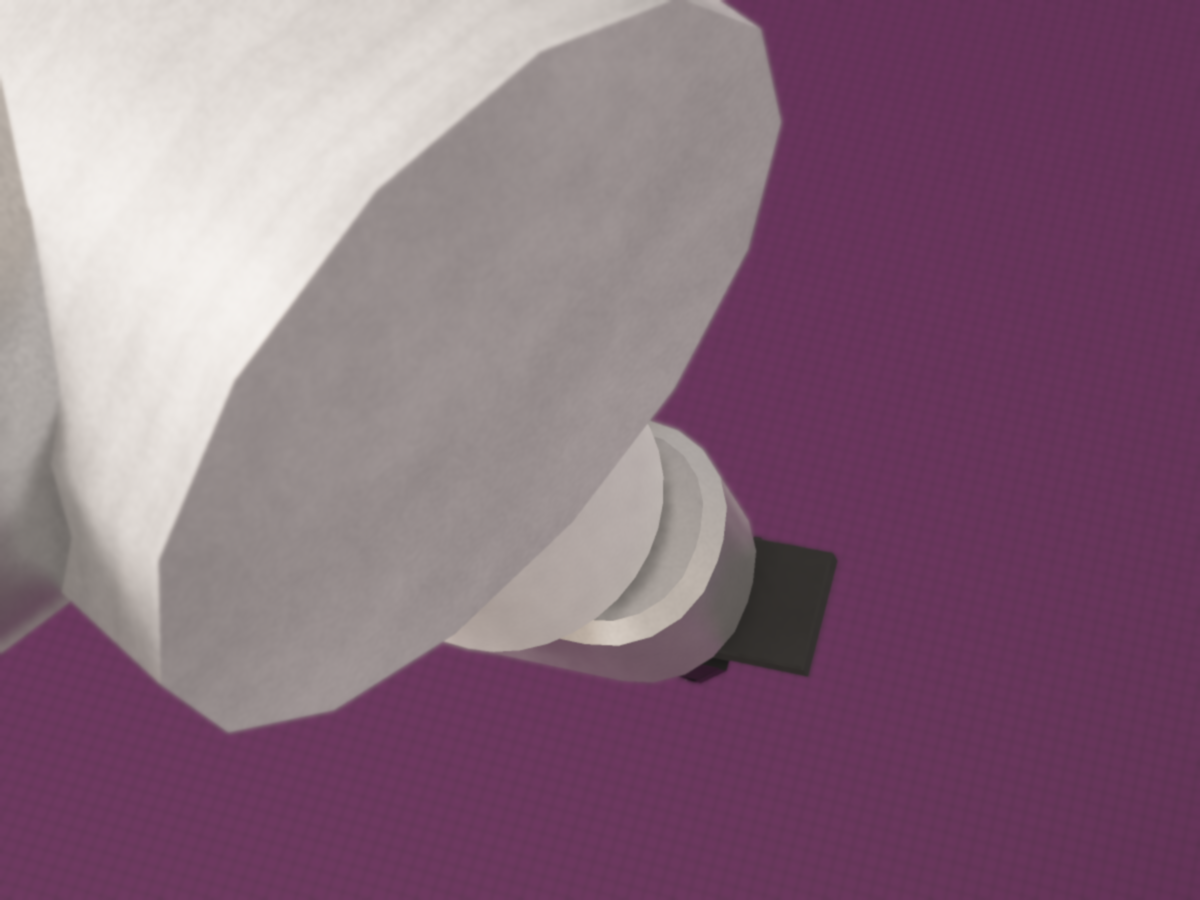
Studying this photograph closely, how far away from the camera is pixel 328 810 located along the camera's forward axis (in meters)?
1.51

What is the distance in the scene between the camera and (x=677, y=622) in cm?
40.5

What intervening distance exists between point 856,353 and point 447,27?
1458mm

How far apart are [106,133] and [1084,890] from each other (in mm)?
1327

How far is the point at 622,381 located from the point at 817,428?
135.5 centimetres

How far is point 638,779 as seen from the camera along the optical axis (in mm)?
1516

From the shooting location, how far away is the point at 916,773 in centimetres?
151.5

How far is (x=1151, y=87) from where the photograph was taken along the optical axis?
179.1 cm

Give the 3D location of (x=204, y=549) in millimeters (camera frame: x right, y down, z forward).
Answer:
(-40, 10, 240)

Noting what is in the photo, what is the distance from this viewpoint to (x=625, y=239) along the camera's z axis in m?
0.27

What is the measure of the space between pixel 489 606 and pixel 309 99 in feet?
0.54

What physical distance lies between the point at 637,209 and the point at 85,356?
6.9 centimetres

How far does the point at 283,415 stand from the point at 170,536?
1.6cm

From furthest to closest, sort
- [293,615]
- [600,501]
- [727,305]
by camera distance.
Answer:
1. [727,305]
2. [600,501]
3. [293,615]

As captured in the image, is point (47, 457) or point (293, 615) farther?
point (293, 615)

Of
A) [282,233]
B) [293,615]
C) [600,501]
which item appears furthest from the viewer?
[600,501]

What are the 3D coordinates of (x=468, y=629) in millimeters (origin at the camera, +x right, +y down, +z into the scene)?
(-22, 30, 392)

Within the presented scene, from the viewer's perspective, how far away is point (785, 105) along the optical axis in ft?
5.87

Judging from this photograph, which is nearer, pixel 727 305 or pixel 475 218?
pixel 475 218

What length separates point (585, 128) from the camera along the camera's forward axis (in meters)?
0.25

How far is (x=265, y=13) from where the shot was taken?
0.23 metres

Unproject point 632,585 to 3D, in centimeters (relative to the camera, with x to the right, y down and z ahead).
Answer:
(0.6, 2.3, 40.5)
